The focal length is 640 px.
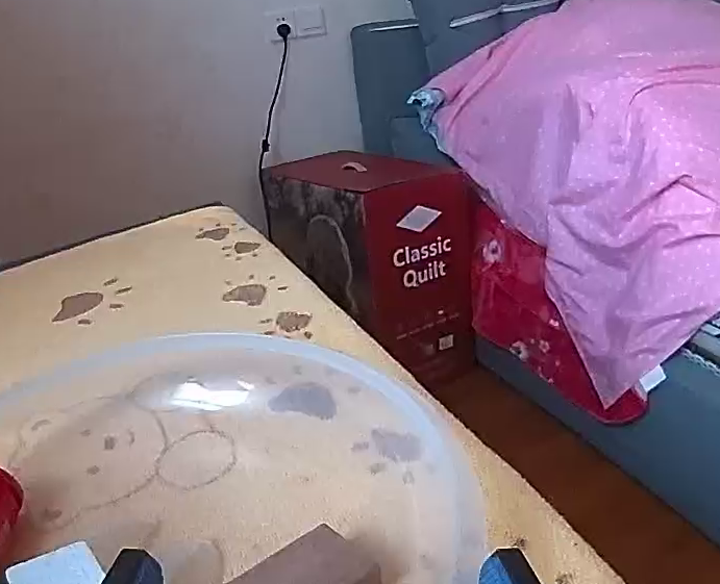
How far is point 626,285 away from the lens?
106.8 cm

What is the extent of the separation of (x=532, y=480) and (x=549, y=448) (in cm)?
10.9

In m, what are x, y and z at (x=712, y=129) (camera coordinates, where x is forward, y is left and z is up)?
(0.984, -0.611, 0.304)

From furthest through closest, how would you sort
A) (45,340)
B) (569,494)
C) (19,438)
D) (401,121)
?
(401,121)
(569,494)
(45,340)
(19,438)

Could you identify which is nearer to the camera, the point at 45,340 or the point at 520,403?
the point at 45,340

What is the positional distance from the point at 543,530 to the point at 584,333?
1.028 metres

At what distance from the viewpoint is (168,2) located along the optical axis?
5.011 feet

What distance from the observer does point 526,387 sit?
1409 mm

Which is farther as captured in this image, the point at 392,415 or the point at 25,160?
the point at 25,160

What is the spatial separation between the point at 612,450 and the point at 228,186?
3.886ft

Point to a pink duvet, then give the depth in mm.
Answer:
[655,160], 981 mm

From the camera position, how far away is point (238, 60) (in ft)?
5.422

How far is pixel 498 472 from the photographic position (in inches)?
9.08

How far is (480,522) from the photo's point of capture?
0.166 metres

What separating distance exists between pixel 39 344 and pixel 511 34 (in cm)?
155.8

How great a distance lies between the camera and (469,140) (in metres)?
1.465

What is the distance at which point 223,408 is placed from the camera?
0.284 meters

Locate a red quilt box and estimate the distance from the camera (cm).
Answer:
[395,254], 139.2 cm

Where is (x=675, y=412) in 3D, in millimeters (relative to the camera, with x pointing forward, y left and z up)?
(1017, -556, -193)

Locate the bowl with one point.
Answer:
(426, 452)

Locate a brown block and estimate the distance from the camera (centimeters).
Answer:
(312,577), 17.4 centimeters
